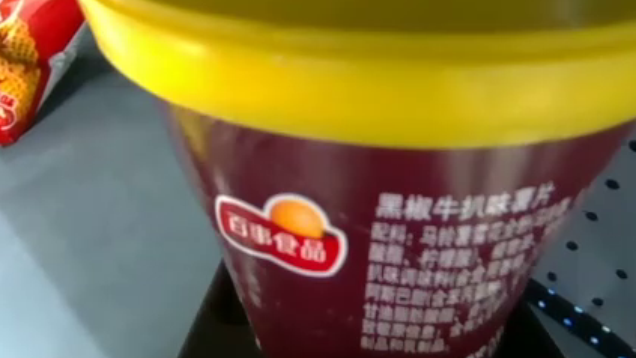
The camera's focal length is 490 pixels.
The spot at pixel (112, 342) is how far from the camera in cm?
Approximately 31cm
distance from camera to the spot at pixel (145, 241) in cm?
Approximately 36cm
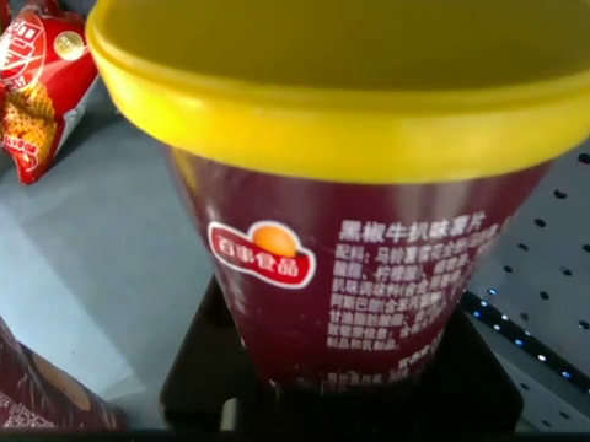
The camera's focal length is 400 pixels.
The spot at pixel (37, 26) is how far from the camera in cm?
Approximately 42cm
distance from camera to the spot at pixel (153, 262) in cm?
Approximately 37cm
